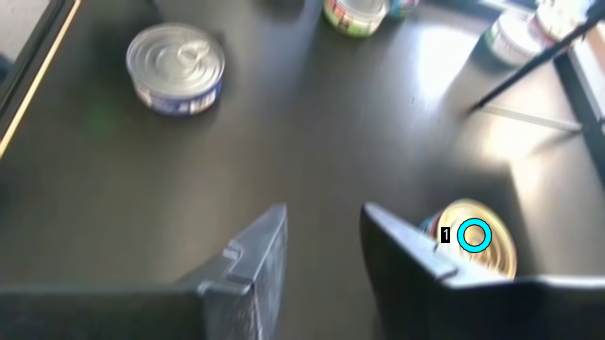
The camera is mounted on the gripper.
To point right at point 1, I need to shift 16 cm to the right and 11 cm down.
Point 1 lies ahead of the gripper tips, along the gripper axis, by 16 cm.
